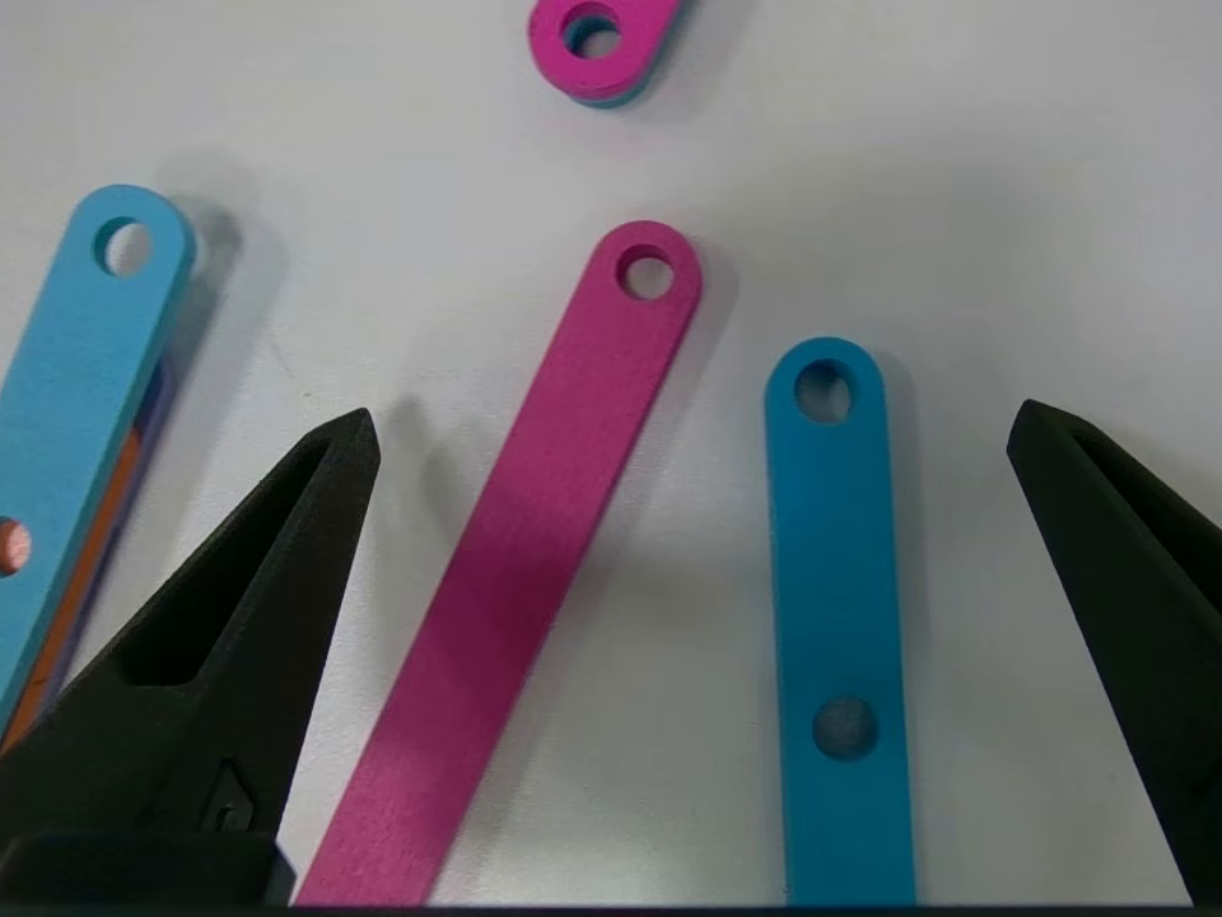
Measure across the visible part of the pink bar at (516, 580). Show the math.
True size ≈ 1.9 cm
Opposite edges: (454, 552), (562, 602)
Size in the image = √((562 − 454)² + (602 − 552)²) = 119 px
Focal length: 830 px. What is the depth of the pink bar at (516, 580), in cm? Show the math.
Depth = focal length × true size / size in the image = 830 × 1.9 / 119 = 13.3 cm
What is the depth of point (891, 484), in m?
0.125
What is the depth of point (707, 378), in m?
0.135
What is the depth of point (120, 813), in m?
0.065
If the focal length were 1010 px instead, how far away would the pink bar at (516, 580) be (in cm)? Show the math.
Depth = focal length × true size / size in the image = 1010 × 1.9 / 119 = 16.1 cm
